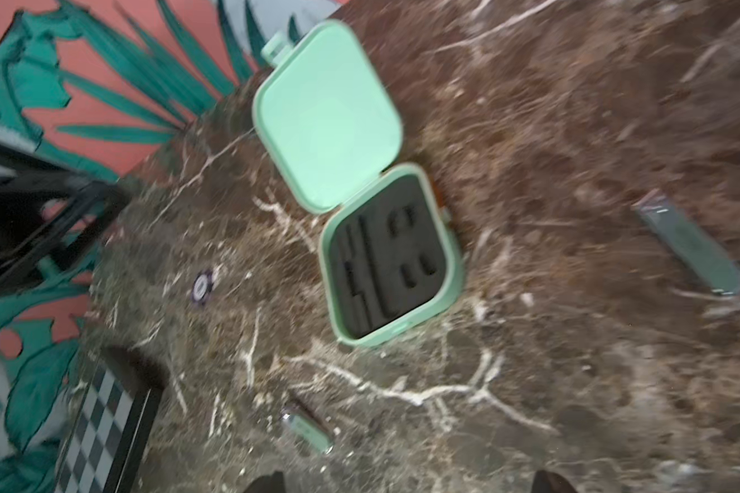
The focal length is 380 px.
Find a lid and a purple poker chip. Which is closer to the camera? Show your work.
Lid: at (327, 117), depth ≈ 28.7 cm
Purple poker chip: at (204, 283), depth ≈ 44.1 cm
Comparison: 28.7 < 44.1
Closer to the camera: lid
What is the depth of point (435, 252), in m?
0.256
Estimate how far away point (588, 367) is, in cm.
20.1
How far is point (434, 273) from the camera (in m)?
0.253
